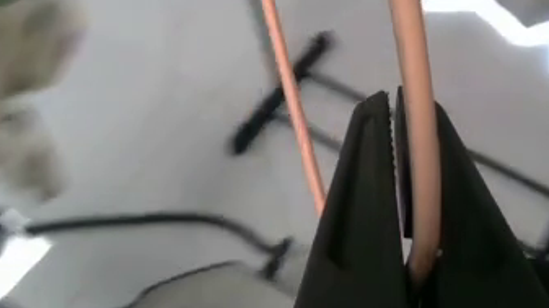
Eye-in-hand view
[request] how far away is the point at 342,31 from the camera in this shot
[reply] 4.5 ft.
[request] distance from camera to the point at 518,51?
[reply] 4.1 ft.
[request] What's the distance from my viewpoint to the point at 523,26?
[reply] 4.2 ft.
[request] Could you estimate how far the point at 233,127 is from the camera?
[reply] 4.3 ft.
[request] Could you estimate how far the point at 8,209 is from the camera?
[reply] 4.2 ft.
